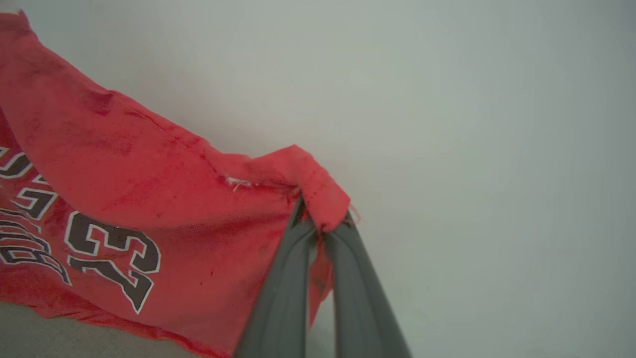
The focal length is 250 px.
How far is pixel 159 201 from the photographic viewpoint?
7.25 inches

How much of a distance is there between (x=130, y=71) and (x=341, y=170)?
269 mm

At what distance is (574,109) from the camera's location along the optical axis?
0.675 ft

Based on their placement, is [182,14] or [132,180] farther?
[182,14]

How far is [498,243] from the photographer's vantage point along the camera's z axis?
0.794ft

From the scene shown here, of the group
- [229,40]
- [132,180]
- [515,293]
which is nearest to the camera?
[132,180]

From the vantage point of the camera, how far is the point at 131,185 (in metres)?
0.187

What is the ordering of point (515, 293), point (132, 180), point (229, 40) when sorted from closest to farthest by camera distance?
1. point (132, 180)
2. point (229, 40)
3. point (515, 293)

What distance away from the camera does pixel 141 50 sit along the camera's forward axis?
25.8 centimetres

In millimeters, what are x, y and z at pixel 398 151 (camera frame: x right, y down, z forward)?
(77, -22, 229)

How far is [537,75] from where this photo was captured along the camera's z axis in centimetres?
20.4

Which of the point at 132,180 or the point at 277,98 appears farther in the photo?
the point at 277,98

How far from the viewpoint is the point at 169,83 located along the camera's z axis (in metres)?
0.268

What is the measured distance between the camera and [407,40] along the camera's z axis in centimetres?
20.9

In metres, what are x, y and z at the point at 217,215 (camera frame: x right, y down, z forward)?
(-0.071, 0.029, 0.172)

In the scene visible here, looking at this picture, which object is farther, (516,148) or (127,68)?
(127,68)

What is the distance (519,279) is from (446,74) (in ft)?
0.761

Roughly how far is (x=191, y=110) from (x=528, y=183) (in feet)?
1.137

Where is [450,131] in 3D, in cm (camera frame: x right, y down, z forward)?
(11.6, -3.8, 20.9)

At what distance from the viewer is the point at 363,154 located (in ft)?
0.789

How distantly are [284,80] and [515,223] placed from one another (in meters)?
0.261

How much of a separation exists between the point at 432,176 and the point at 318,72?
0.144 m

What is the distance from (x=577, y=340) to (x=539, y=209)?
0.694ft
